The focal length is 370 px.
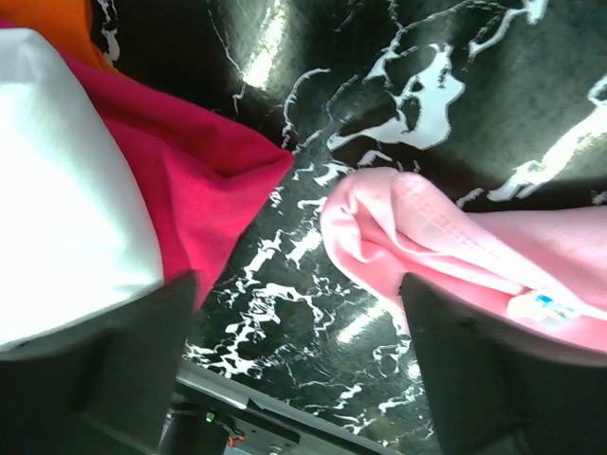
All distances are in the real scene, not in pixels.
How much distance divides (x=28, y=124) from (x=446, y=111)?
0.133m

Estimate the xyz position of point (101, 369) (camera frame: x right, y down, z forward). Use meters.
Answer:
(-0.039, 0.027, 0.071)

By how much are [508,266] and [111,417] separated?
14.0cm

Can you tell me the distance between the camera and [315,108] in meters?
0.151

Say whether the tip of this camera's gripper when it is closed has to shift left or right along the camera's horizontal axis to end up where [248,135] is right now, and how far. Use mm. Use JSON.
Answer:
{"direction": "left", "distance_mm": 21}

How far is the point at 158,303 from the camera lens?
0.342 feet

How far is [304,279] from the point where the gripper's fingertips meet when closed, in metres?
0.074

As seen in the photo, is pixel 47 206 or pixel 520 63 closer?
pixel 47 206

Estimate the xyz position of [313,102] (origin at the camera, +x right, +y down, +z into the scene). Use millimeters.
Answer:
(3, -52, 150)

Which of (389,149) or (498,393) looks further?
(389,149)

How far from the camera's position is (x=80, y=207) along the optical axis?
0.107 m

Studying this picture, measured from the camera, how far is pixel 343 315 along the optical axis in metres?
0.238

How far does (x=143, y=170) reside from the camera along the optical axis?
0.428 ft

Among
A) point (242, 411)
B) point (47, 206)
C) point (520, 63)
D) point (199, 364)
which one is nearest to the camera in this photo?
point (47, 206)

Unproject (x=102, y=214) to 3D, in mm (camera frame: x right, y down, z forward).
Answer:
(-62, -5, 113)

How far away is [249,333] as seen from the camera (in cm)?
27.7

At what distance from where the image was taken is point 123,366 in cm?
8.0

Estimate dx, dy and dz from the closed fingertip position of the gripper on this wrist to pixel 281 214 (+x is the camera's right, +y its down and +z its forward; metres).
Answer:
(-0.010, -0.028, 0.044)

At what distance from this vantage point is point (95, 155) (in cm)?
10.4

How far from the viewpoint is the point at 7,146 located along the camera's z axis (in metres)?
0.089

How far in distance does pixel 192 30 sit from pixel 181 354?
0.119 meters

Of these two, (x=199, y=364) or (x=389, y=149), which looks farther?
(x=199, y=364)

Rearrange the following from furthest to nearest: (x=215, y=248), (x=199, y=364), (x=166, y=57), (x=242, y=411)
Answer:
(x=242, y=411)
(x=199, y=364)
(x=215, y=248)
(x=166, y=57)

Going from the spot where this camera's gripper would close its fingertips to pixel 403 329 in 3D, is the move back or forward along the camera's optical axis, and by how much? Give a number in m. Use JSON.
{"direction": "back", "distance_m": 0.023}

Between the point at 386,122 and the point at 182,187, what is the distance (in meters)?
0.084

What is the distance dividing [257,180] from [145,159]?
0.136 feet

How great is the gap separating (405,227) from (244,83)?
87mm
